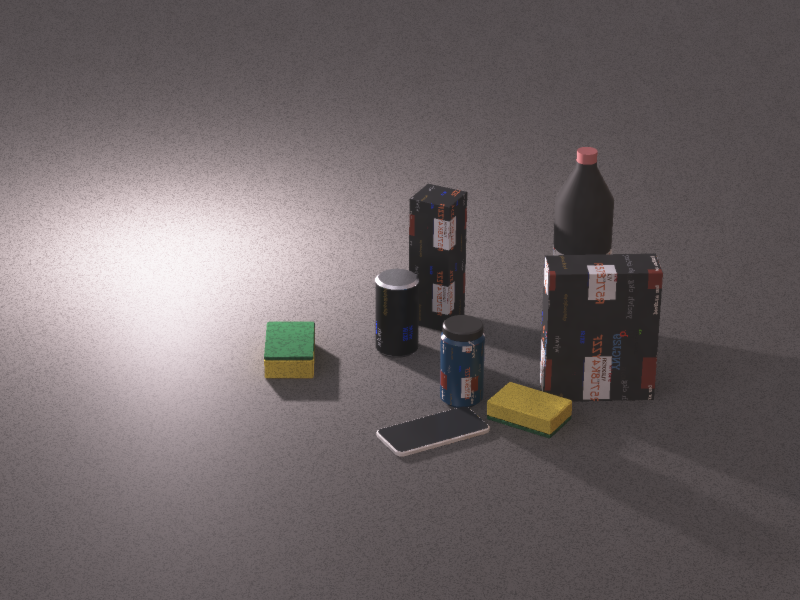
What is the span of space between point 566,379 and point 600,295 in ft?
0.47

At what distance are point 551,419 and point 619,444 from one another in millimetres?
102

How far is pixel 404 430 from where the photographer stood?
9.788 feet

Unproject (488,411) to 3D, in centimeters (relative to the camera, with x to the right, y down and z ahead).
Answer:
(12.7, 16.0, 302.1)

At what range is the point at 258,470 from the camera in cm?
290.2

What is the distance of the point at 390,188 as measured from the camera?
3.74 m

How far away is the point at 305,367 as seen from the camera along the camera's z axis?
311.9cm

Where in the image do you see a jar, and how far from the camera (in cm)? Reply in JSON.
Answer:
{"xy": [462, 361], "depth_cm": 301.4}

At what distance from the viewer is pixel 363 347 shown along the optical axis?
3.22 m

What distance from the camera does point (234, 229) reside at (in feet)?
11.77

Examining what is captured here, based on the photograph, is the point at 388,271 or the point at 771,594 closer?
the point at 771,594

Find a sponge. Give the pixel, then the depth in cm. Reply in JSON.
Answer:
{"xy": [289, 350], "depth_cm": 312.9}

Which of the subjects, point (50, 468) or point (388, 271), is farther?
point (388, 271)

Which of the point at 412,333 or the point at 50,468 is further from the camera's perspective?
the point at 412,333

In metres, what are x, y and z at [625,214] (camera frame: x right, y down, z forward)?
(0.391, -0.148, 3.650)

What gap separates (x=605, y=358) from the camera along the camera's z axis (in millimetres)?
3044

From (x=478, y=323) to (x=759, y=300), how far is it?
0.58m

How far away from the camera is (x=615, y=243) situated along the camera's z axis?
354.7 cm

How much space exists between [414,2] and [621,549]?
213.6 centimetres
